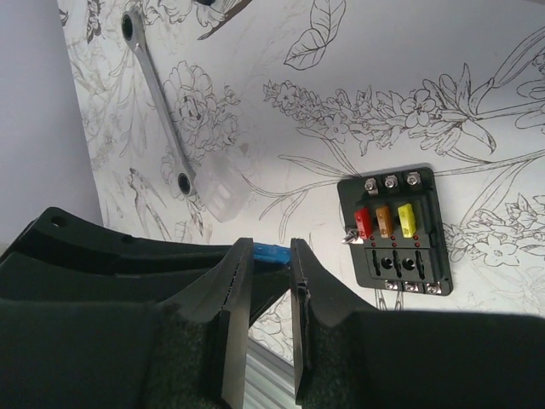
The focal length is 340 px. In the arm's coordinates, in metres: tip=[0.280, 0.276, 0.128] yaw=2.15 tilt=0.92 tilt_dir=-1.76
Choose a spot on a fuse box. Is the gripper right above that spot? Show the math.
Fuse box: pixel (394, 238)
Spot straight below the gripper: (374, 201)
Error right in the picture ≈ 0.015 m
Error up in the picture ≈ -0.022 m
Picture right, in the arm's axes = (cos(yaw), sin(yaw)) = (cos(2.15), sin(2.15)) = (-0.547, 0.837)
Picture up, in the arm's axes = (-sin(yaw), cos(yaw)) = (-0.837, -0.547)
Move = error right × picture right + error up × picture up = 0.015 × (-0.547, 0.837) + (-0.022) × (-0.837, -0.547) = (0.010, 0.025) m
Goal = tip + move = (0.280, 0.276) + (0.010, 0.025) = (0.290, 0.301) m
Length of the move = √(0.010² + 0.025²) = 0.027 m
Lined up (within 0.02 m)? 0.027 ≥ 0.02, so no
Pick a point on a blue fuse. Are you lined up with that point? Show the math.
Blue fuse: pixel (269, 253)
Spot straight below the gripper: (374, 201)
Error right in the picture ≈ -0.007 m
Error up in the picture ≈ -0.009 m
Picture right, in the arm's axes = (cos(yaw), sin(yaw)) = (cos(2.15), sin(2.15)) = (-0.547, 0.837)
Picture up, in the arm's axes = (-sin(yaw), cos(yaw)) = (-0.837, -0.547)
Move = error right × picture right + error up × picture up = -0.007 × (-0.547, 0.837) + (-0.009) × (-0.837, -0.547) = (0.011, -0.001) m
Goal = tip + move = (0.280, 0.276) + (0.011, -0.001) = (0.291, 0.275) m
Length of the move = √(0.011² + (-0.001)²) = 0.011 m
Lined up (within 0.02 m)? 0.011 < 0.02, so yes
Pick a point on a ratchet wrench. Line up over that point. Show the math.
Ratchet wrench: pixel (131, 20)
Spot straight below the gripper: (374, 201)
Error right in the picture ≈ -0.332 m
Error up in the picture ≈ 0.161 m
Picture right, in the arm's axes = (cos(yaw), sin(yaw)) = (cos(2.15), sin(2.15)) = (-0.547, 0.837)
Picture up, in the arm's axes = (-sin(yaw), cos(yaw)) = (-0.837, -0.547)
Move = error right × picture right + error up × picture up = -0.332 × (-0.547, 0.837) + 0.161 × (-0.837, -0.547) = (0.047, -0.366) m
Goal = tip + move = (0.280, 0.276) + (0.047, -0.366) = (0.327, -0.090) m
Length of the move = √(0.047² + (-0.366)²) = 0.369 m
Lined up before moving (within 0.02 m)? 0.369 ≥ 0.02, so no
